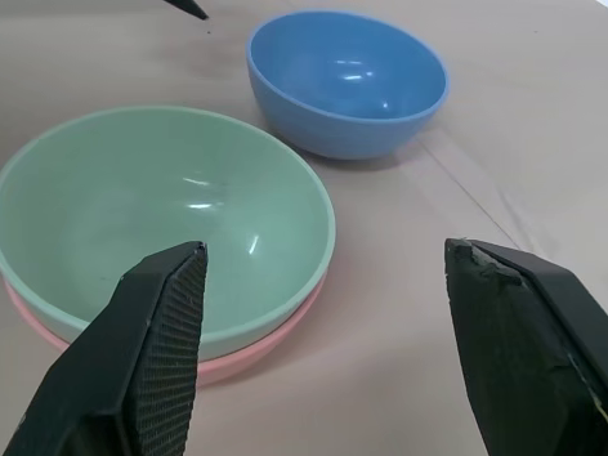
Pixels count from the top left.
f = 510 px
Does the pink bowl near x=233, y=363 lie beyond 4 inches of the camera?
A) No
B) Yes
B
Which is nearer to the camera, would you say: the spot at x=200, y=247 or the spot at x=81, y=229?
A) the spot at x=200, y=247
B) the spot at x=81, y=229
A
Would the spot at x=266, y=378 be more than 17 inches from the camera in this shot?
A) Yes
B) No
B
